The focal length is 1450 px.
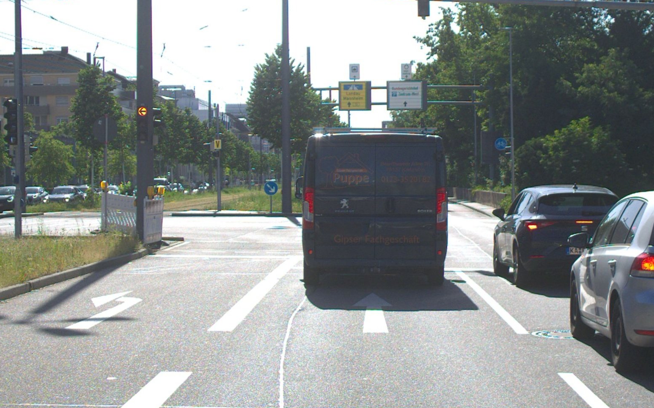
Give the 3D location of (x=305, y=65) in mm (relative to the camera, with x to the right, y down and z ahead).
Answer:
(-1021, -6547, 69013)

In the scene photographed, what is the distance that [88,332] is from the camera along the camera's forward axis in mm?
14333

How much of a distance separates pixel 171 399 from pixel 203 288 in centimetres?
984

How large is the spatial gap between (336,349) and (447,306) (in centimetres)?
465

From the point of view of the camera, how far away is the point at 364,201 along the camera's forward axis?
20092 mm

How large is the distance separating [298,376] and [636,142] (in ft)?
202

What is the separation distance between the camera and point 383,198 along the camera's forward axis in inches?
785

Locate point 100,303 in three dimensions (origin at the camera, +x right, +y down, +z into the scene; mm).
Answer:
(-2747, 1201, 17558)

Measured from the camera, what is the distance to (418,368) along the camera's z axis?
39.0ft

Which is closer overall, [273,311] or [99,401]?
[99,401]

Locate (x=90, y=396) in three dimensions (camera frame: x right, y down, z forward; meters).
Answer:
(-1.65, 1.34, 10.11)

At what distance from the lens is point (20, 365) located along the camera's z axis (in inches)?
467

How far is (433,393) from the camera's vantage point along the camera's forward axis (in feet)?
34.4

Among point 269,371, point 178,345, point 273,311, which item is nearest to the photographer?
point 269,371

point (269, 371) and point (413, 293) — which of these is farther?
point (413, 293)

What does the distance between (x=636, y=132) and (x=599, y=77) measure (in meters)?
3.24

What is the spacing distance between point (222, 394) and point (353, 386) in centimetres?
107

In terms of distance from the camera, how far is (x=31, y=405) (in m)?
9.68

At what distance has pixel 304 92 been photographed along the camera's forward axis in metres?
68.5

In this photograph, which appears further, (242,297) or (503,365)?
(242,297)

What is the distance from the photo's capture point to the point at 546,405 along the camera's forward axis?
10048mm

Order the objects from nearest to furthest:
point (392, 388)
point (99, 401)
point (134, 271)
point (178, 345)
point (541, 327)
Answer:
1. point (99, 401)
2. point (392, 388)
3. point (178, 345)
4. point (541, 327)
5. point (134, 271)

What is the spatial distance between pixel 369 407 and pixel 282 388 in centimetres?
96
